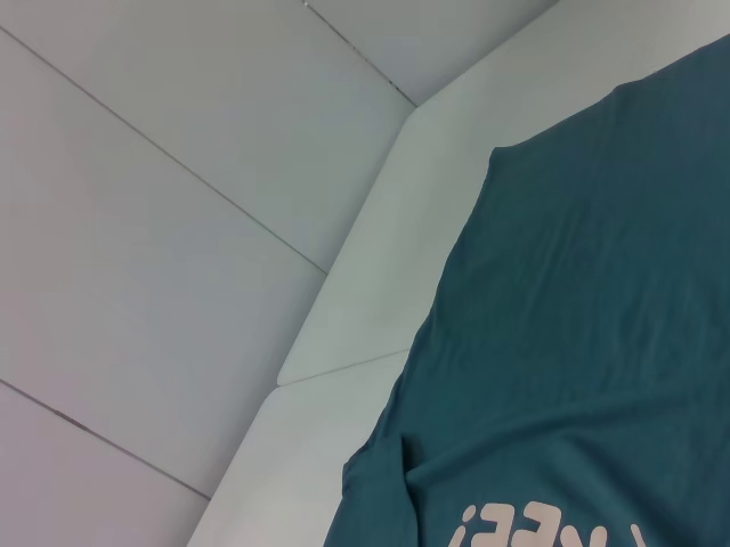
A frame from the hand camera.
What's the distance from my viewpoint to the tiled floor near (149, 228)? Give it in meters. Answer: Roughly 0.973 m.
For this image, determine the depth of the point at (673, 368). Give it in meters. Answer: Roughly 0.424 m.
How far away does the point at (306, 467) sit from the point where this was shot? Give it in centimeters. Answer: Roughly 74.7 cm.
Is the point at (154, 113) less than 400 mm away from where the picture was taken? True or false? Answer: False.
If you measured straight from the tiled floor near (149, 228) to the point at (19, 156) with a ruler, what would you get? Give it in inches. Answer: Roughly 7.2 in.
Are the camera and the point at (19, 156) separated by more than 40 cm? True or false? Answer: True.
